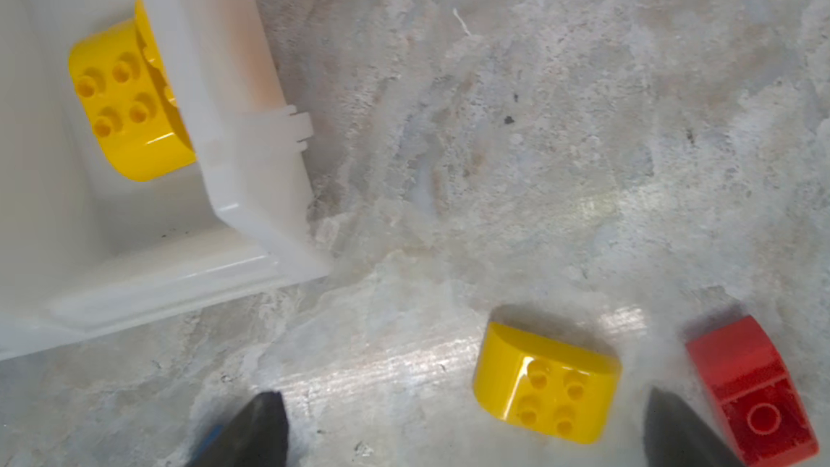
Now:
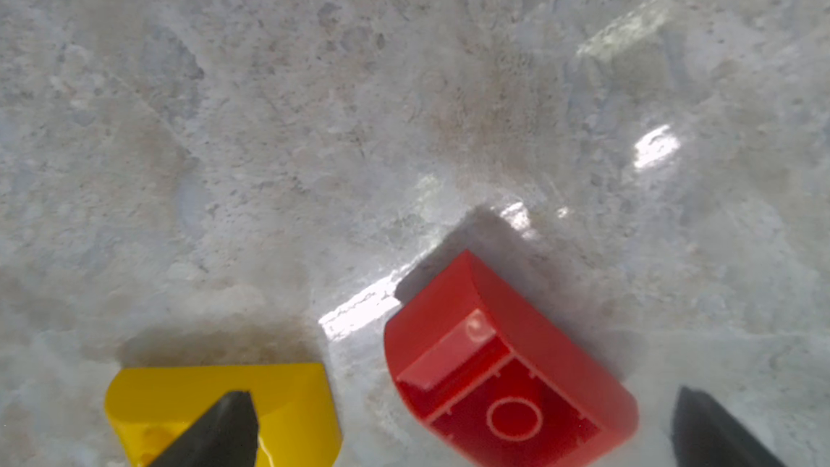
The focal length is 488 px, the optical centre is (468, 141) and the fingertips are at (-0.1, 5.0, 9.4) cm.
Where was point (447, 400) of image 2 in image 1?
[734, 394]
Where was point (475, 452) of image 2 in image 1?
[736, 433]
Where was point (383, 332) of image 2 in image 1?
[684, 348]
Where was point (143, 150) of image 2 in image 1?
[595, 199]
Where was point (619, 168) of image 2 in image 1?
out of view
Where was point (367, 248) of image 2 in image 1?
[686, 297]
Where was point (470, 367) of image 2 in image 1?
[750, 379]
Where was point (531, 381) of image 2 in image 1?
[786, 396]
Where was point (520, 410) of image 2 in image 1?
[769, 414]
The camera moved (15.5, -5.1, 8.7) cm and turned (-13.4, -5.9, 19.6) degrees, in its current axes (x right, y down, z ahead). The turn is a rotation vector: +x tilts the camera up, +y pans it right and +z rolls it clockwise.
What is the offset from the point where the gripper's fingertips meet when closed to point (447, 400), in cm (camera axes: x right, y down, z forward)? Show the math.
In image 1: (734, 394)
Lens distortion: small
Corrected for the turn = (734, 394) rotated by (13.4, 5.9, -19.6) degrees = (834, 168)
Shift in x = 834 - 447 = 387 px
Pixels from centre = 834 - 468 = 366 px
Depth = (focal length × move right - pixels from centre × move ahead) / shift = (488 × 15.5 - 366 × 8.7) / 387 = (7564 - 3184.2) / 387 = 4379.8 / 387 = 11.3 cm
Right of the camera ≈ -0.5 cm
Down from the camera ≈ 5.6 cm
Offset = (right, down, depth) - fingertips = (-0.5, 5.6, 11.3) - (-0.1, 5.0, 9.4) = (-0.4, 0.6, 1.9) cm
Would closing now pinch that exact spot? maybe
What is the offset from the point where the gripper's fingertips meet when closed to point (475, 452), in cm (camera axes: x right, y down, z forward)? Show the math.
In image 1: (736, 433)
Lens distortion: small
Corrected for the turn = (736, 433) rotated by (13.4, 5.9, -19.6) degrees = (843, 202)
Shift in x = 843 - 475 = 368 px
Pixels from centre = 843 - 468 = 375 px
Depth = (focal length × move right - pixels from centre × move ahead) / shift = (488 × 15.5 - 375 × 8.7) / 368 = (7564 - 3262.5) / 368 = 4301.5 / 368 = 11.7 cm
Right of the camera ≈ 0.2 cm
Down from the camera ≈ 7.0 cm
Offset = (right, down, depth) - fingertips = (0.2, 7.0, 11.7) - (-0.1, 5.0, 9.4) = (0.3, 2.0, 2.3) cm
Would closing now pinch that exact spot? no
